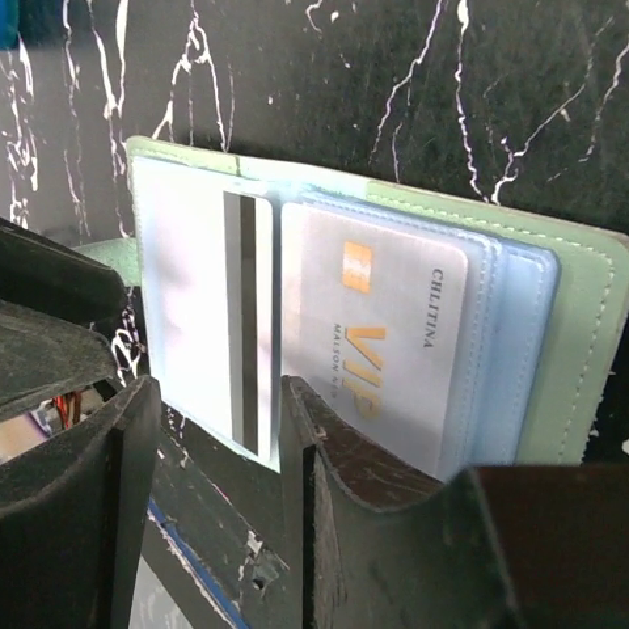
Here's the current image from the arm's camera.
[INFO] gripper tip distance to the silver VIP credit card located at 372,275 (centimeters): 5.1
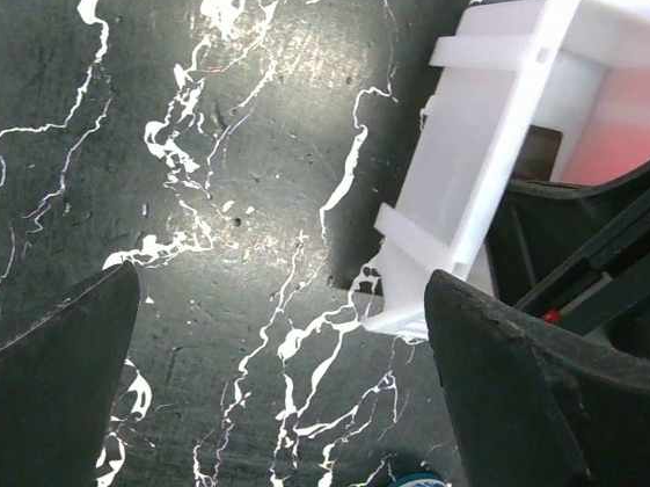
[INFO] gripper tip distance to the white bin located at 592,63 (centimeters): 24.1
